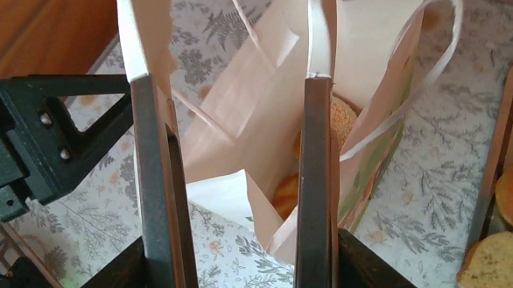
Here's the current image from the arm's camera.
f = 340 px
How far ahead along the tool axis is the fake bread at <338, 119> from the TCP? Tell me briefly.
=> 27.8 centimetres forward.
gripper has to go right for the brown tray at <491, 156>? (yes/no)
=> yes
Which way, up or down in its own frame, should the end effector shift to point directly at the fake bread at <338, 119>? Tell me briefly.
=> It's down.
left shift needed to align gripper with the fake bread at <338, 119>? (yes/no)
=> no
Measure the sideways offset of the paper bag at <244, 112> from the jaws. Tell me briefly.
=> Roughly 0.4 centimetres to the right.
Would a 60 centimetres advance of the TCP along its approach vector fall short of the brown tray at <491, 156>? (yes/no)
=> no
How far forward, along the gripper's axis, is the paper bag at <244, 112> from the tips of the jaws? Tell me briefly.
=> The paper bag at <244, 112>: 19.2 centimetres.
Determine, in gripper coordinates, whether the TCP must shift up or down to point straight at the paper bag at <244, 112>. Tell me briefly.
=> It's down.
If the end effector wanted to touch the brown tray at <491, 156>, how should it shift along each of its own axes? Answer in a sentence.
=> It's 30.4 centimetres to the right, 13.7 centimetres down and 28.0 centimetres forward.
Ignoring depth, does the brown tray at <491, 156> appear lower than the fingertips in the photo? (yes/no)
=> No.
